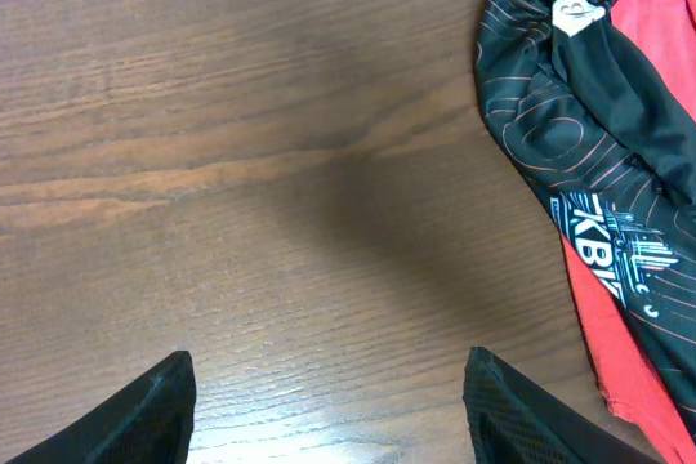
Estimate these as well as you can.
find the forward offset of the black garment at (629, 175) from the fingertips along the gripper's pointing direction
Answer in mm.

168 mm

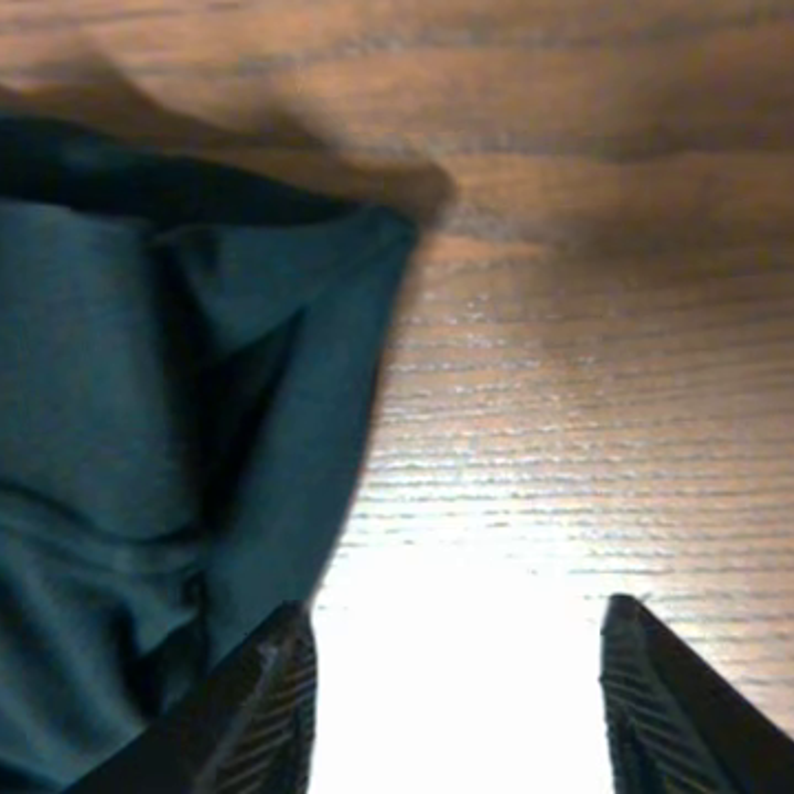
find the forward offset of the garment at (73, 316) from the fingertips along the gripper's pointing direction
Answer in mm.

85 mm

